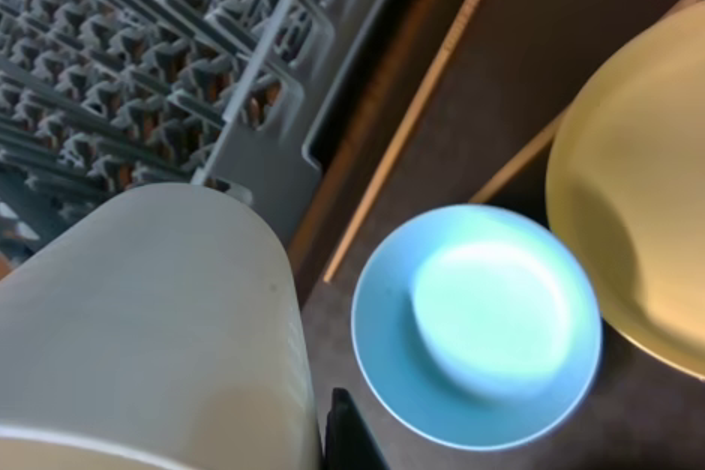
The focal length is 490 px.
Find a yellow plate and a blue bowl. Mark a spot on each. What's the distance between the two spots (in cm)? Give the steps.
Yellow plate: pixel (669, 180), depth ≈ 24.2 cm
Blue bowl: pixel (477, 325), depth ≈ 27.7 cm
Gap across the image ≈ 11.5 cm
Depth gap = 27.7 − 24.2 = 3.5 cm
Total distance = √(gap across the image² + depth gap²) = √(11.5² + 3.5²) = 12.0 cm
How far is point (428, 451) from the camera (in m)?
0.286
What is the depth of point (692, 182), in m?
0.237
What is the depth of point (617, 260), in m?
0.248
